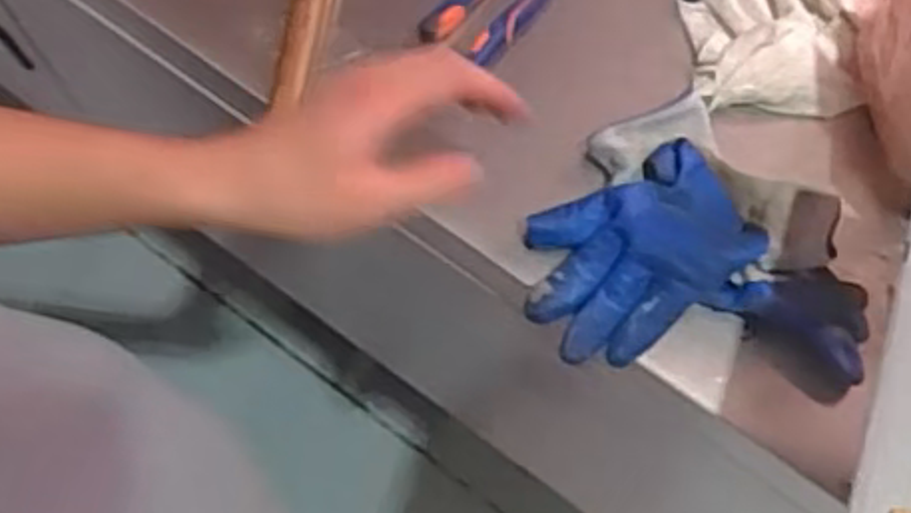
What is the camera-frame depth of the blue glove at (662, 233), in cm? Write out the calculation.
Edges: (523, 242), (769, 242)
True size across the line of sight ≈ 15.5 cm
Size in pixels = 769 − 523 = 246 px
Focal length ≈ 1130 px
Distance from the camera = focal length × true size ÷ size in pixels = 1130 × 15.5 ÷ 246 = 71.2 cm
